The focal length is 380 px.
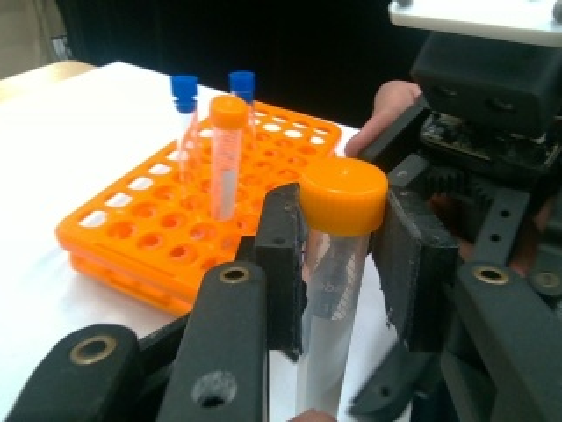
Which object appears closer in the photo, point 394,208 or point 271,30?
point 394,208

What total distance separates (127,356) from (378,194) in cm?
6.4

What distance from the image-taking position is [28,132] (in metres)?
0.408

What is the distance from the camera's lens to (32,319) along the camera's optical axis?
24.4cm

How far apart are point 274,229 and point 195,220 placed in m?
0.181

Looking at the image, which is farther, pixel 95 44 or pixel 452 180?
pixel 95 44

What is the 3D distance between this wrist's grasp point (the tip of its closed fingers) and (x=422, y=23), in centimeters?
7.4

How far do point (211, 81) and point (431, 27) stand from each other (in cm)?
127.0

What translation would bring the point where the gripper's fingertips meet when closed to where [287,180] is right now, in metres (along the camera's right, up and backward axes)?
(-0.010, 0.026, -0.191)

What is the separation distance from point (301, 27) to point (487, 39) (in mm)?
1029

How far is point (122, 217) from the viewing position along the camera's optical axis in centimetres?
25.1

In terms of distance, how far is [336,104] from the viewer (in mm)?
1110

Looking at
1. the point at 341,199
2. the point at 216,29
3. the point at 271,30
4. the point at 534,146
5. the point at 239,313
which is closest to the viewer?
the point at 239,313

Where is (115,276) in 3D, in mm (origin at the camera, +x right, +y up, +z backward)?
(-106, -42, -248)

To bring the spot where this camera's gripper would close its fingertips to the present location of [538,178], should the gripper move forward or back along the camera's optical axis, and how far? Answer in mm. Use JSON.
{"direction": "forward", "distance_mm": 19}

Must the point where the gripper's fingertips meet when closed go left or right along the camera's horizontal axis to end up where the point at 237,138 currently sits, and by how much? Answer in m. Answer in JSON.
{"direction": "left", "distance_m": 0.040}

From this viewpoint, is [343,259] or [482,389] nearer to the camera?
[482,389]

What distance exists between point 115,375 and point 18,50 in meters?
1.981

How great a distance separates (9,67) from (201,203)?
6.341 feet

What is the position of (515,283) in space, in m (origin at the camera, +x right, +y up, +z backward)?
(0.042, -0.013, -0.066)

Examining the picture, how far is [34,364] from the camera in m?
0.222

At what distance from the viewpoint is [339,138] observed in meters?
0.360

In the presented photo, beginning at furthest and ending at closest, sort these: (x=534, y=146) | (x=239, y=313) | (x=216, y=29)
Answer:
(x=216, y=29), (x=534, y=146), (x=239, y=313)

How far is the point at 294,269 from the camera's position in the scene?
7.8cm

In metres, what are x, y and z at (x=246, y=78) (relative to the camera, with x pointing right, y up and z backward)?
(-0.022, 0.088, -0.253)

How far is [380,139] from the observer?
0.548ft

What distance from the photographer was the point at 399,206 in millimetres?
91
